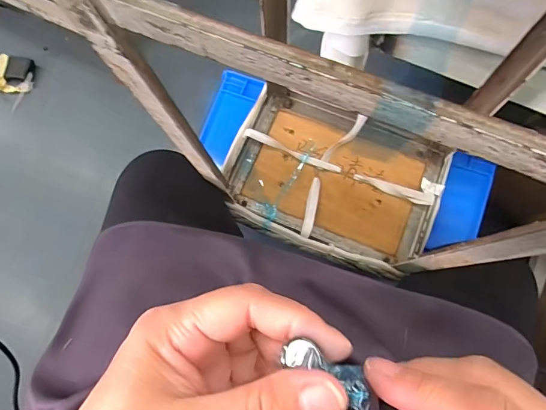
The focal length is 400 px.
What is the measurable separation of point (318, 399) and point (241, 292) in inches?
1.94

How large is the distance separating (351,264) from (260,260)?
0.21 meters

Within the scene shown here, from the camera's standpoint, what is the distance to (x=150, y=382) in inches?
5.76

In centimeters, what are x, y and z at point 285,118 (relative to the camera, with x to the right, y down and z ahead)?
(2.2, -15.6, 71.2)

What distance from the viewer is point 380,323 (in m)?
0.43

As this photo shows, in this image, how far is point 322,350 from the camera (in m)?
0.15

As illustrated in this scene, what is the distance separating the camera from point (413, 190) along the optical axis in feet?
2.13

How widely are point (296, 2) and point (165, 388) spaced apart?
493 millimetres

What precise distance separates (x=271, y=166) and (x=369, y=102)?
1.656 feet

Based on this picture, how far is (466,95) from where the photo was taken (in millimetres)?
536

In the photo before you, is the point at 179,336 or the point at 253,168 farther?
the point at 253,168

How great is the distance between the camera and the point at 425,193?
64.1cm

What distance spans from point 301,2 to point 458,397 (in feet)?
1.62

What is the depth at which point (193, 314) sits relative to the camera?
159 millimetres

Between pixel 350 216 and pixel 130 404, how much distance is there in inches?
21.52

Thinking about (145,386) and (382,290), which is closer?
(145,386)

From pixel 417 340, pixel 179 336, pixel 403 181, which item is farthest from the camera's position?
pixel 403 181

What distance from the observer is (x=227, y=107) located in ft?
2.43

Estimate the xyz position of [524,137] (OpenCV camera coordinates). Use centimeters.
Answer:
(12.1, -3.2, 19.1)

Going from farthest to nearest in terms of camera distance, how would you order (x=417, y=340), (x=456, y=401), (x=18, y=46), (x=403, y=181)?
(x=18, y=46), (x=403, y=181), (x=417, y=340), (x=456, y=401)

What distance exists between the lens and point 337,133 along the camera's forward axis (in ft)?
2.30

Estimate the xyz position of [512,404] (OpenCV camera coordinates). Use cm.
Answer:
(7.8, 6.5, 12.9)

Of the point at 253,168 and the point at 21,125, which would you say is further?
the point at 21,125
